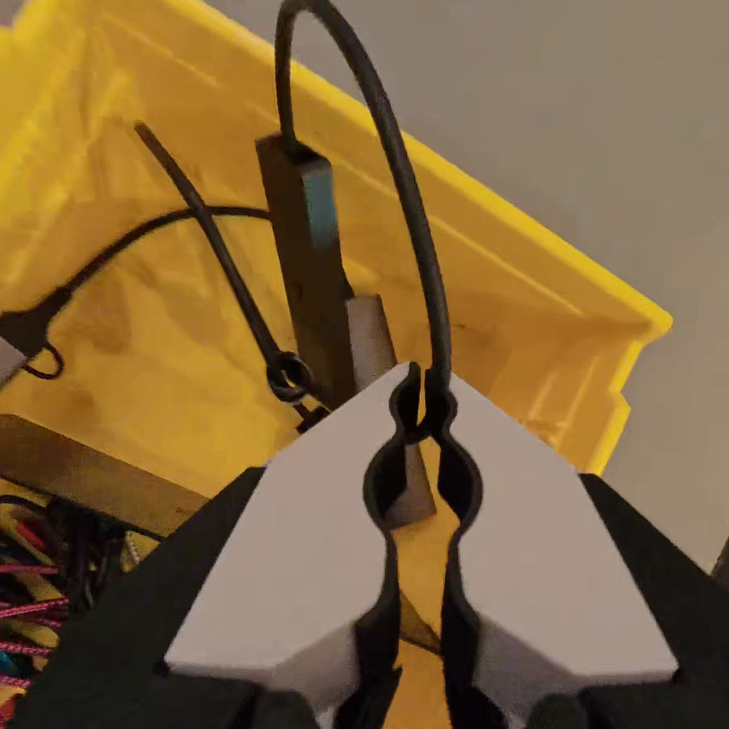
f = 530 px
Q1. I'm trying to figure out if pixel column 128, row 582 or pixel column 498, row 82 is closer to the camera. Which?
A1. Pixel column 128, row 582

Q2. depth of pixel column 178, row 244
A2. 25.5 cm

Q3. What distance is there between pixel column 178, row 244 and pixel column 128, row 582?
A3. 20.3 cm

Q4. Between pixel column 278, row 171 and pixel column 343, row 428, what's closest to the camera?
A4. Pixel column 343, row 428

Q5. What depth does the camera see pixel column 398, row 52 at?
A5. 27.7 cm

